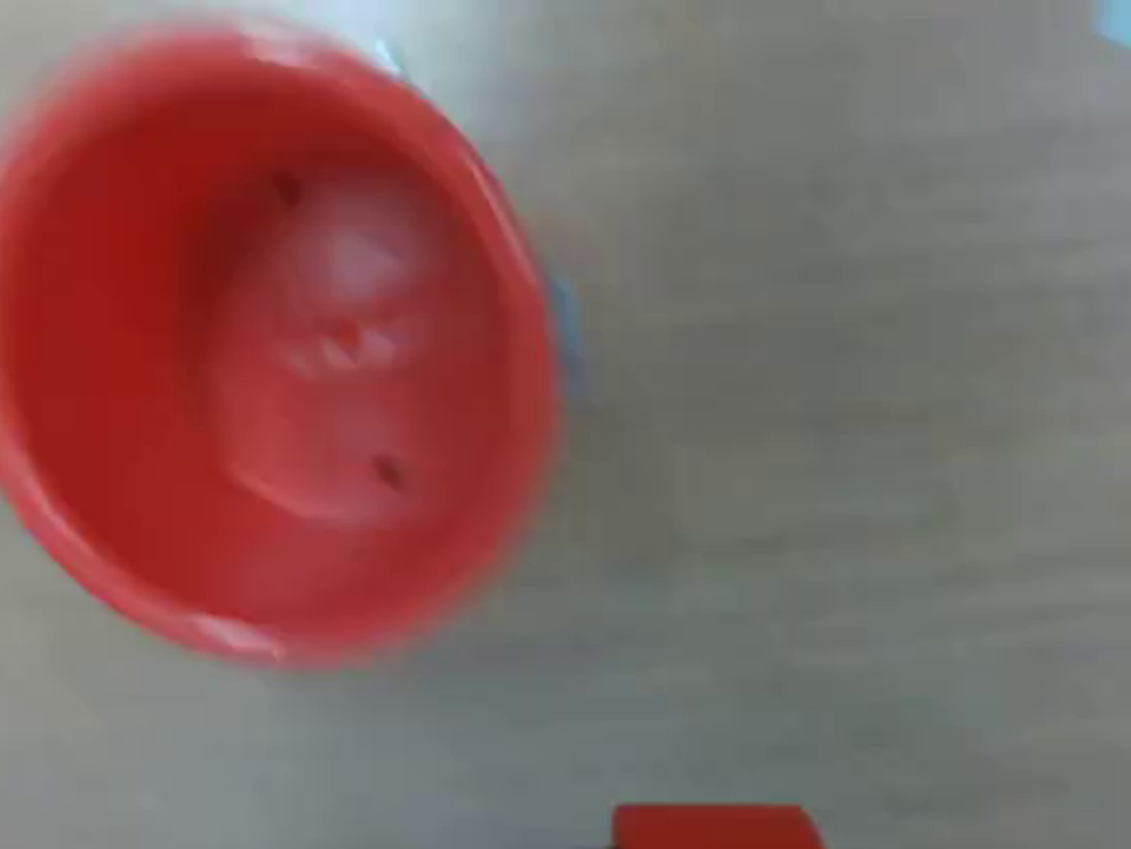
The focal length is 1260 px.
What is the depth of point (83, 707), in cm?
29.6
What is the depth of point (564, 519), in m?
0.272
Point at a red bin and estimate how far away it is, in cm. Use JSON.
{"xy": [256, 346], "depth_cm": 26.7}
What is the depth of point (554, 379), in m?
0.193
